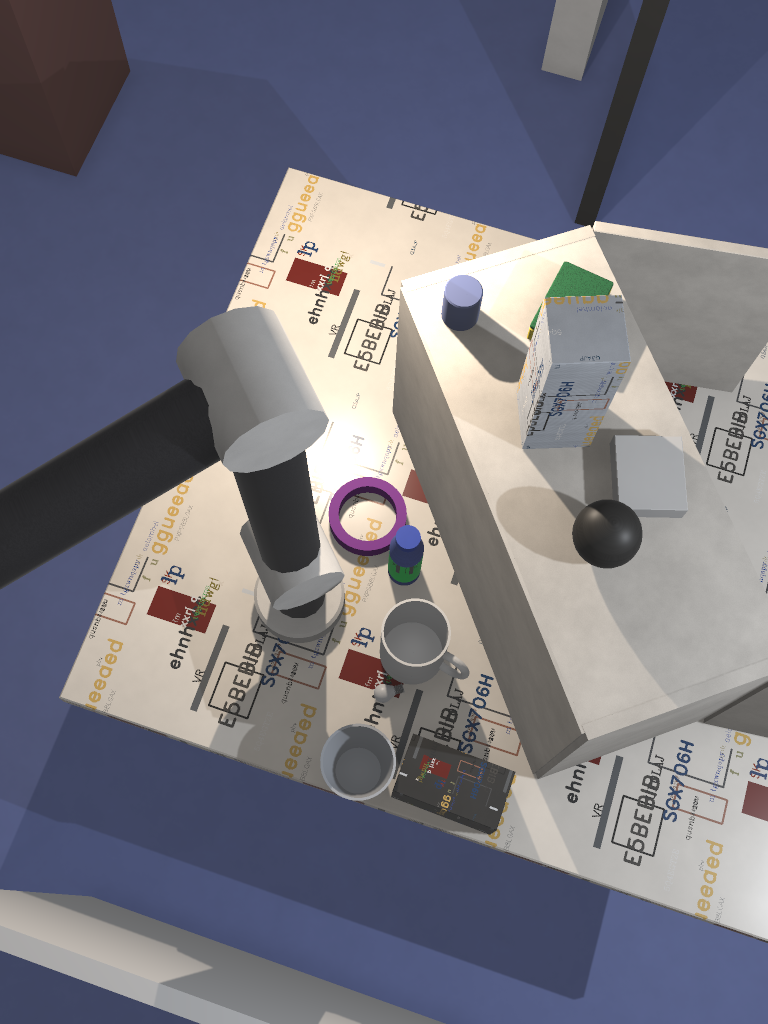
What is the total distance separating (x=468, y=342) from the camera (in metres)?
1.216

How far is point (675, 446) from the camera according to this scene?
1.153 metres

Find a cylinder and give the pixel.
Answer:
(461, 302)

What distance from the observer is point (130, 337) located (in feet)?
7.542

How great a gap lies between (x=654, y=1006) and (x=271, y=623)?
1.037 m

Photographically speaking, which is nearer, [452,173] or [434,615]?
[434,615]

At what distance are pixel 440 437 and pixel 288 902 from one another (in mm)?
1026

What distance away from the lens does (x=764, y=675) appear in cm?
109.8

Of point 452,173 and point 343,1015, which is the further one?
point 452,173

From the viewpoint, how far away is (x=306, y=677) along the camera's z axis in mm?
1414

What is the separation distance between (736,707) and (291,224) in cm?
91.1

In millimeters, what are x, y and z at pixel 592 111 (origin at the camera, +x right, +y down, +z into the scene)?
(467, -897, 2515)

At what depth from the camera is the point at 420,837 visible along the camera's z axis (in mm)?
1976

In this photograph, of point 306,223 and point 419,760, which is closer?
point 419,760

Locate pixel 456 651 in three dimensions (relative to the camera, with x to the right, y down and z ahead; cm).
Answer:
(9.2, 17.8, 142.9)

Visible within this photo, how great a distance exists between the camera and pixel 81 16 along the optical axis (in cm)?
222.6

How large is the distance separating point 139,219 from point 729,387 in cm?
138.6

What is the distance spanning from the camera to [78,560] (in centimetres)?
213.5
